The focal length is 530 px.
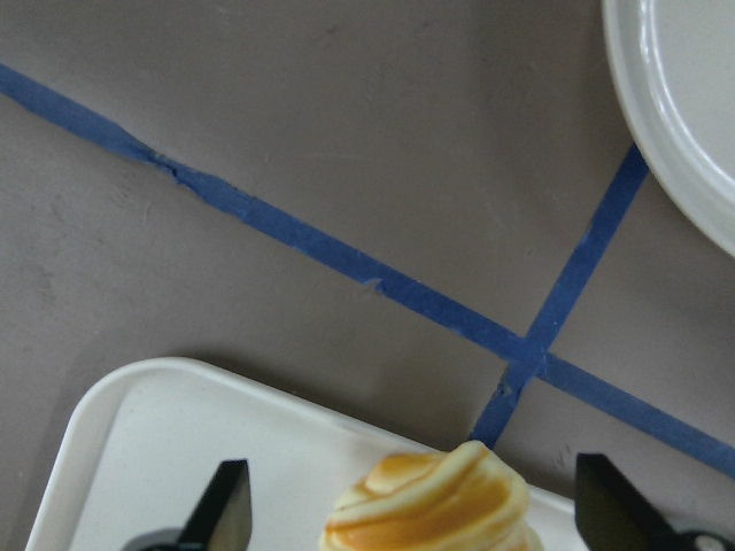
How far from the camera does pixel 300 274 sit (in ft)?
0.612

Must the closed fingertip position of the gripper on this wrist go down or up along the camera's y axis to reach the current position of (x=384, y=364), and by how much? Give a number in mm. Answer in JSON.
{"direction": "up", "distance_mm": 26}

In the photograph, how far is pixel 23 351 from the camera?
0.188 meters

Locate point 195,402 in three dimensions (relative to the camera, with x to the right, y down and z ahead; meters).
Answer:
(-0.061, 0.045, 0.188)

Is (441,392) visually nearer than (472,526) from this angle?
No

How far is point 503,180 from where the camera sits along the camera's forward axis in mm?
184

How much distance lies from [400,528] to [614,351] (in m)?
0.098

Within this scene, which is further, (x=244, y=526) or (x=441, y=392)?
(x=441, y=392)

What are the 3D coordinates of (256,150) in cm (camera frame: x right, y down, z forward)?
(-3.9, -4.3, 18.2)

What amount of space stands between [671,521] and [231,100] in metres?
0.218

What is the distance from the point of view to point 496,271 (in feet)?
0.613

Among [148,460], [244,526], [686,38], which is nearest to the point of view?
[244,526]

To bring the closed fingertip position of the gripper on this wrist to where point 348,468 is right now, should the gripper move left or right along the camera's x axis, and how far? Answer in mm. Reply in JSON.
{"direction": "left", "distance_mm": 19}

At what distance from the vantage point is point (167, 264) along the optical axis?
0.186 meters

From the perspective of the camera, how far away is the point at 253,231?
0.185m

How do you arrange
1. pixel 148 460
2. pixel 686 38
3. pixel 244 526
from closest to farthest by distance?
1. pixel 244 526
2. pixel 686 38
3. pixel 148 460

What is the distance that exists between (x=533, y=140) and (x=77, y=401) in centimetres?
18.4

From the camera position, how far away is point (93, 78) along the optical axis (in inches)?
7.07

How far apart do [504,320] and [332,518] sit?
0.284ft

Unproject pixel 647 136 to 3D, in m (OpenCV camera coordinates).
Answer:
(0.086, -0.043, 0.166)

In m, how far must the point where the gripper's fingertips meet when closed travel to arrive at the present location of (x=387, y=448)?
0.031

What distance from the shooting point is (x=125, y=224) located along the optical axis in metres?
0.184

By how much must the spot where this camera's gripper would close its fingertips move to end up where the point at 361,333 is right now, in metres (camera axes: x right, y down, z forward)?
(-0.015, -0.037, 0.028)

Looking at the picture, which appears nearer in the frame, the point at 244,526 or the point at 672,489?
the point at 244,526

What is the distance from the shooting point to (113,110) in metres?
0.181

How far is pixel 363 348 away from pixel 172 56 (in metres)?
0.119

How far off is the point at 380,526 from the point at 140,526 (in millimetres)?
97
